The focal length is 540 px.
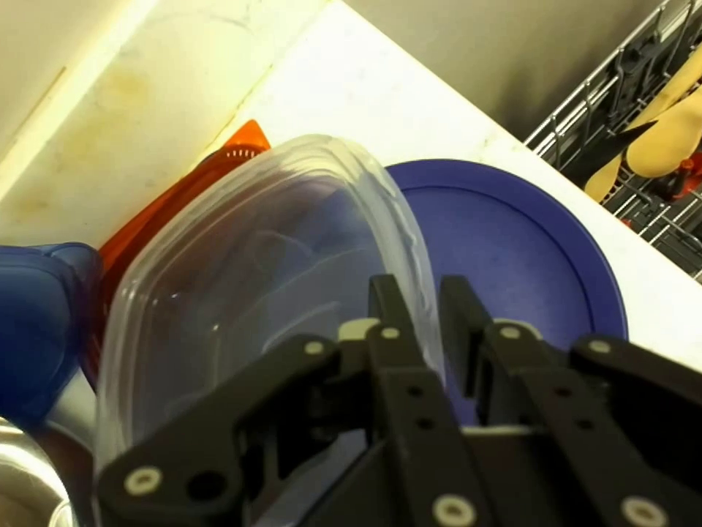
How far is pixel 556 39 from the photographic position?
75.3cm

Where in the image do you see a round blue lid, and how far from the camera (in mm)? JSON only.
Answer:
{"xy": [507, 241], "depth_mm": 294}

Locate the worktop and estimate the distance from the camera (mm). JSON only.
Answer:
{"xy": [354, 91], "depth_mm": 367}

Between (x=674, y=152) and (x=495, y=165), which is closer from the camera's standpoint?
(x=495, y=165)

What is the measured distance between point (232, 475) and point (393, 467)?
0.026m

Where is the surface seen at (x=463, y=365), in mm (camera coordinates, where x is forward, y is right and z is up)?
(148, 30, -28)

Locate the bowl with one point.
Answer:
(259,293)

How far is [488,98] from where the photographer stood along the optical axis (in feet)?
2.418

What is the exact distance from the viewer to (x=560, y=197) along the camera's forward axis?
1.046 feet

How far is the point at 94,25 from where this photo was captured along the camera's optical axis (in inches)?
11.26

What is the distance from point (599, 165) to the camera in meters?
0.685

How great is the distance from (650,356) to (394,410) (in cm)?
6.4

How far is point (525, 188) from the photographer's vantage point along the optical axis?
0.965ft

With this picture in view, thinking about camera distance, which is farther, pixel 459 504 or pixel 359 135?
pixel 359 135

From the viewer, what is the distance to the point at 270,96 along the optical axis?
1.256 feet

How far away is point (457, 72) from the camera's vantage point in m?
0.635

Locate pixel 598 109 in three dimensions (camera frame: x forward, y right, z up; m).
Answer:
(0.635, 0.285, 0.178)

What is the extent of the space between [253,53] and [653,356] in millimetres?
321

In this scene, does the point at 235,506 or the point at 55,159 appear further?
the point at 55,159

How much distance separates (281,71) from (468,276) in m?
0.204
